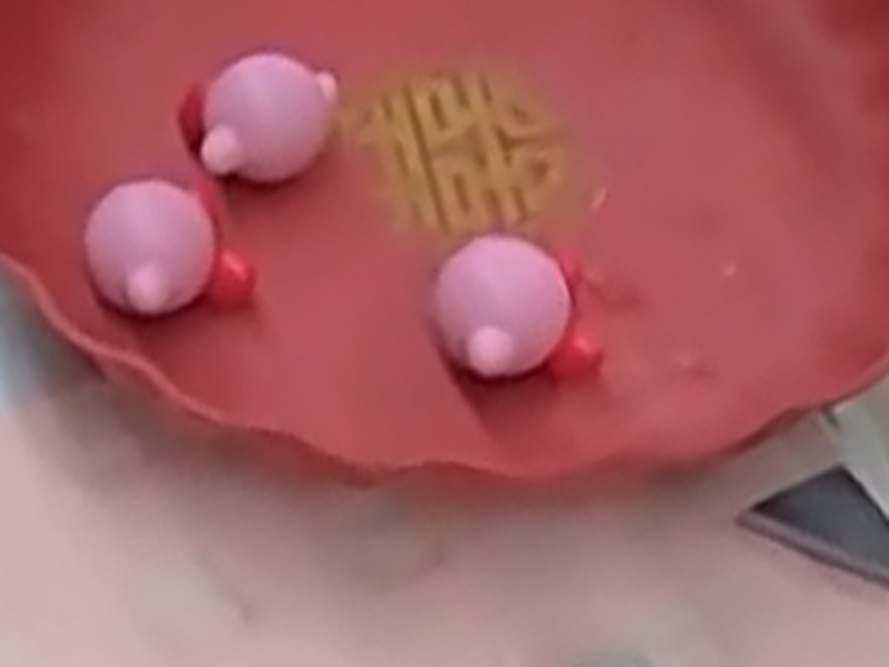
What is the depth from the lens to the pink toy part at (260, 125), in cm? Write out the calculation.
Edge pixels: (201, 117), (336, 117)
True size parallel to the image plane ~ 3.2 cm
Size in pixels = 336 - 201 = 135 px
Focal length ~ 1990 px
Distance from the camera = focal length * true size / size in pixels = 1990 * 3.2 / 135 = 47.2 cm
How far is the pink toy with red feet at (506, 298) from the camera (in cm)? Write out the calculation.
Edge pixels: (435, 332), (593, 333)
True size parallel to the image plane ~ 3.5 cm
Size in pixels = sqrt((593 - 435)**2 + (333 - 332)**2) = 158 px
Distance from the camera = focal length * true size / size in pixels = 1990 * 3.5 / 158 = 44.1 cm
